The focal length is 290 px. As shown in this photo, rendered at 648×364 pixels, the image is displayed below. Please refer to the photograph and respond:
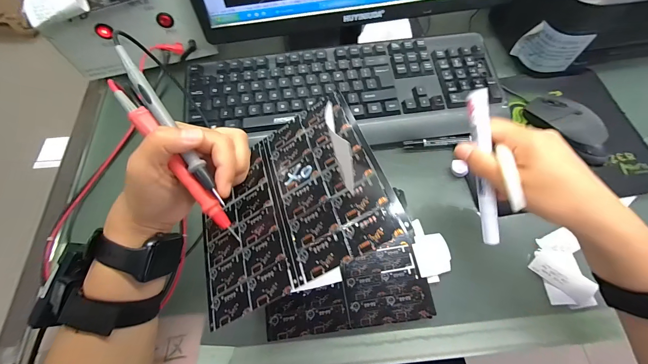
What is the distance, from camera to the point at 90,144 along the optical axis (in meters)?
0.412

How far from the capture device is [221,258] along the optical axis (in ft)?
0.796

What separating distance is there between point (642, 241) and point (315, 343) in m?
0.284

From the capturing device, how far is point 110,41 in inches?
16.42

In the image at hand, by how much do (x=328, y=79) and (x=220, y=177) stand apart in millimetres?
244

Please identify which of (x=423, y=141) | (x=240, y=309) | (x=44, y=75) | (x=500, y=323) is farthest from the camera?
(x=44, y=75)

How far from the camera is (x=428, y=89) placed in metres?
0.401

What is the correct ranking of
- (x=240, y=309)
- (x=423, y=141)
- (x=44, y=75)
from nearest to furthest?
(x=240, y=309) → (x=423, y=141) → (x=44, y=75)

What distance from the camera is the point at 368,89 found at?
40.2 cm

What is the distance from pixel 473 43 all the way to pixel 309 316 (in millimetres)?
429

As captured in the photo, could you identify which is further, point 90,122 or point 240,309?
point 90,122

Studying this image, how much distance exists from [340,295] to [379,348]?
67 mm

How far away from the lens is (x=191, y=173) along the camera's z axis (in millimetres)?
224

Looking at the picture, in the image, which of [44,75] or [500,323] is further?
[44,75]

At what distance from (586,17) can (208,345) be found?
0.580 meters

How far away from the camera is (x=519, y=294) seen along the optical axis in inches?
12.87

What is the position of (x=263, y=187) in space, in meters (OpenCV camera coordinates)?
(-0.052, 0.005, 0.251)

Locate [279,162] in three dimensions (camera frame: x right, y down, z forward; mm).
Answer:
(-39, -17, 254)

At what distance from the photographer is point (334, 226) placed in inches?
7.95

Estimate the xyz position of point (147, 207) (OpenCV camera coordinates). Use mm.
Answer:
(-138, 20, 230)

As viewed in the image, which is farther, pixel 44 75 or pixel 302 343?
pixel 44 75

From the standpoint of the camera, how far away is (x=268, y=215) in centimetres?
23.6

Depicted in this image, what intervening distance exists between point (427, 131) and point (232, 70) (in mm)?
283
